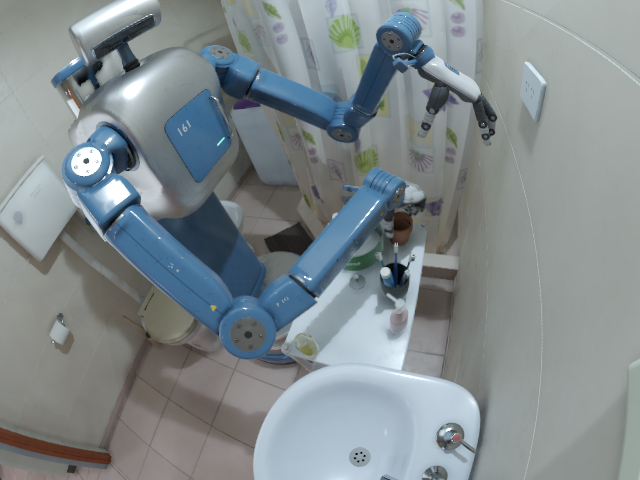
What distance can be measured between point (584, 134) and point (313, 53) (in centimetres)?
82.4

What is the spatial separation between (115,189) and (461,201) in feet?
5.638

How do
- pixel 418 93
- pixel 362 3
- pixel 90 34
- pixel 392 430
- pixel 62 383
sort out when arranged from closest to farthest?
pixel 90 34 < pixel 392 430 < pixel 362 3 < pixel 418 93 < pixel 62 383

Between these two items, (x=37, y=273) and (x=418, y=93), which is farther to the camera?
(x=37, y=273)

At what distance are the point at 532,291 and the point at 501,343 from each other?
0.170m

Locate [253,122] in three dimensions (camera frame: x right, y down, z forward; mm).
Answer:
(-478, -844, 1858)

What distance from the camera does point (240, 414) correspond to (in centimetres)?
127.4

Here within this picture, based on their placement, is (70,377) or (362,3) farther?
(70,377)

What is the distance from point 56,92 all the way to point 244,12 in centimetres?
107.6

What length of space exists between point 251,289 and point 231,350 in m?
0.865

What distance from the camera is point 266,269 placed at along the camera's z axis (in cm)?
146.1

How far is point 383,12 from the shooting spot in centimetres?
62.9

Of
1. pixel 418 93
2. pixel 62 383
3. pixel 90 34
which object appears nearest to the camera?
pixel 90 34

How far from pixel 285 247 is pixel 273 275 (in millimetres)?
502

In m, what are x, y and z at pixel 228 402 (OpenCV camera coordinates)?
(-0.510, 0.907, 1.327)

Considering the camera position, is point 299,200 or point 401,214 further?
point 299,200

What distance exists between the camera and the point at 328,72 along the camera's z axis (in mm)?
834

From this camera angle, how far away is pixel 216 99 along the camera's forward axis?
23.89 inches

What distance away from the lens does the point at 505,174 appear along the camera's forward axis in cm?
61.7

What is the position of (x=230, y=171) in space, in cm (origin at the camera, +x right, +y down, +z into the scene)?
(-78.9, -60.4, 233.8)

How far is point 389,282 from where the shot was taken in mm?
718

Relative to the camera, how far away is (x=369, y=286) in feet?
2.880

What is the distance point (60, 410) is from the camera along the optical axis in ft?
3.061
